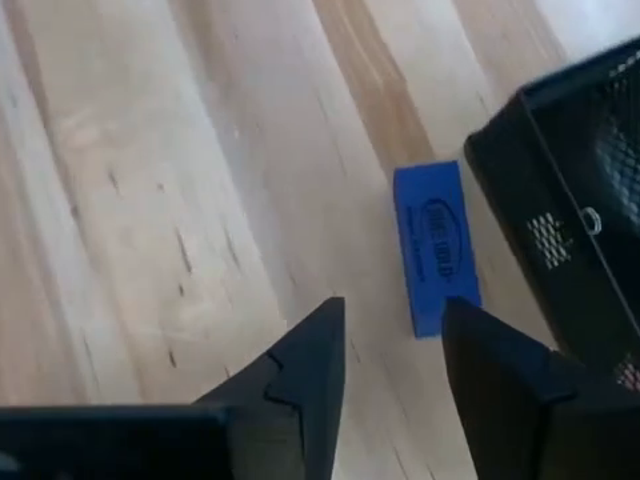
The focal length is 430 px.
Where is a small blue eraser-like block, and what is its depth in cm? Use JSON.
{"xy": [434, 264], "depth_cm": 12.2}
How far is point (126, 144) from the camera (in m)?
0.13
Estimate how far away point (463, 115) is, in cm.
14.0
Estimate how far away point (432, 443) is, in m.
0.13
